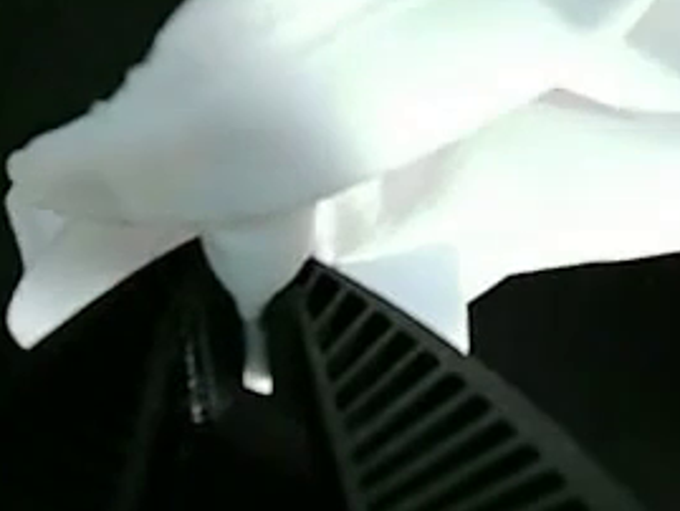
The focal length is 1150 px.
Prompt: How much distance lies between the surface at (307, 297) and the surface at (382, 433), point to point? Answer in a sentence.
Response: The direct distance between the surface at (307, 297) and the surface at (382, 433) works out to 1.2 inches.

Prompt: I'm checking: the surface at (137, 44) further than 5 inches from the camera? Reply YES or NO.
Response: YES

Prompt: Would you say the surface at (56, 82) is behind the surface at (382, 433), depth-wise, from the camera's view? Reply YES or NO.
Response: YES

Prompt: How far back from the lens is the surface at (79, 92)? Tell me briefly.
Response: The camera depth at the surface at (79, 92) is 9.2 inches.

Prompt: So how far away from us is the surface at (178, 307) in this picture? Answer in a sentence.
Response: Along the camera's viewing axis, the surface at (178, 307) is 4.8 inches out.

